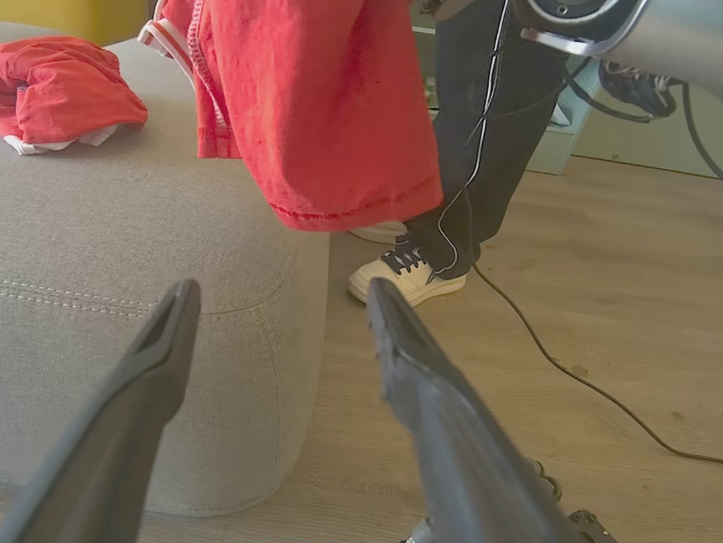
depth of the surface at x=632, y=216
In centimeters, please. Answer in a sentence.
=> The range from the camera to the surface at x=632, y=216 is 158 centimeters.
distance from camera to the surface at x=82, y=293? In centimeters, please. Answer in a sentence.
=> The distance from the camera to the surface at x=82, y=293 is 28 centimeters.
Compare the depth of the surface at x=629, y=341 and the surface at x=50, y=67; which is closer to the camera? Answer in a sentence.
=> Between the surface at x=629, y=341 and the surface at x=50, y=67, the one that comes first in depth is the surface at x=50, y=67.
Depth of the surface at x=341, y=496 from the viewer? In centimeters, please. Answer in a sentence.
=> The distance between the camera and the surface at x=341, y=496 comes out to 57 centimeters.
How long would a straight line from the surface at x=632, y=216 to the surface at x=50, y=67 be? In centimeters, please. Answer in a sentence.
=> The direct distance between the surface at x=632, y=216 and the surface at x=50, y=67 works out to 171 centimeters.
how far away is the surface at x=232, y=408 from the camera in this shot
In centimeters, please. Answer in a sentence.
=> The distance between the lens and the surface at x=232, y=408 is 33 centimeters.
Depth reading at the surface at x=573, y=183? In centimeters, please. Answer in a sentence.
=> The image puts the surface at x=573, y=183 at a depth of 175 centimeters.
